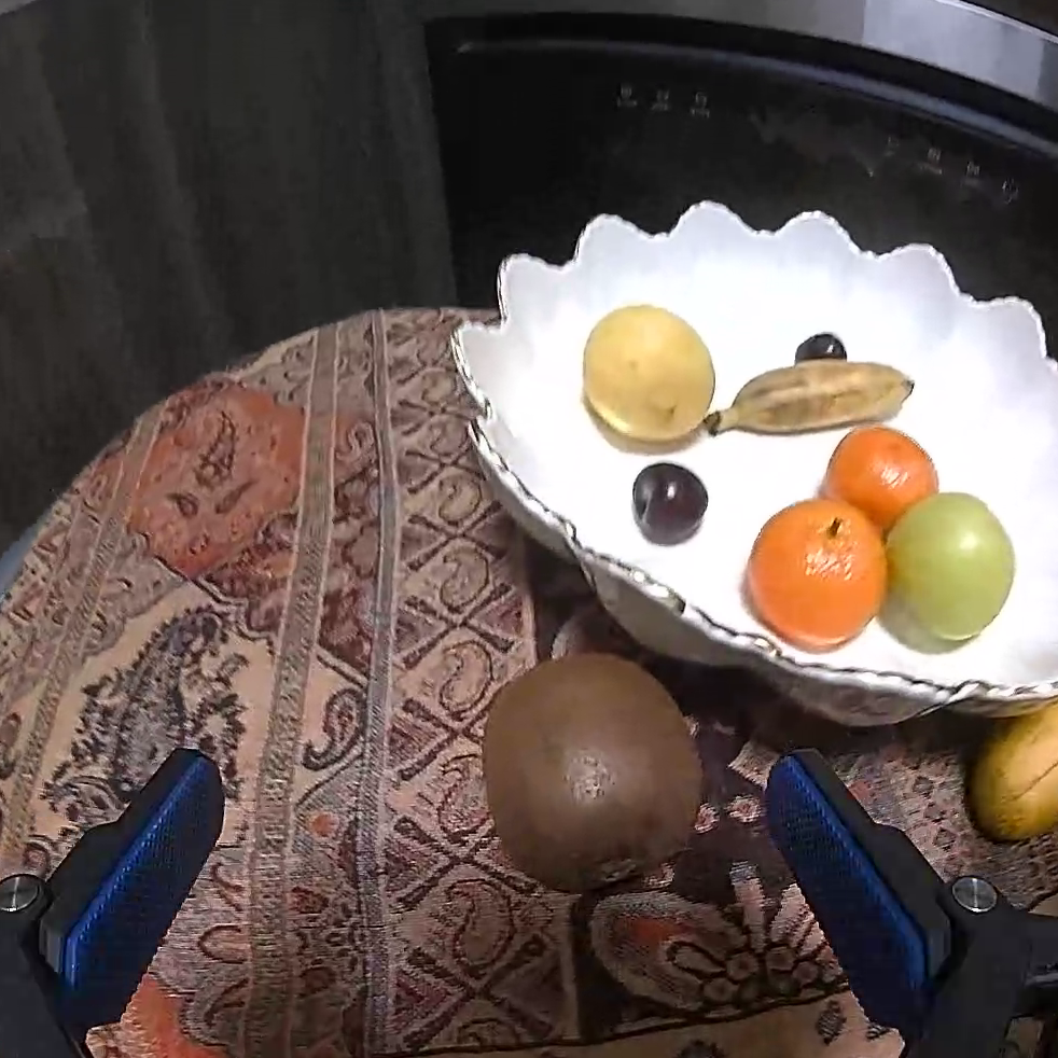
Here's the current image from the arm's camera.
Query: Which side of the frame, left or right, holds the white scalloped bowl near (1014, 429)?
Result: right
Query: Could the robot's hand less easily wrap fully around the dark grape near (666, 492) than around the yellow round fruit near (649, 371)?
Result: no
Query: Gust hitting the white scalloped bowl near (1014, 429) on its centre-facing side: would it move right or left in the photo?
Result: right
Query: If one were laid flat on top of the other, which could completely hide the other from above, the yellow round fruit near (649, 371) or the dark grape near (666, 492)?
Result: the yellow round fruit
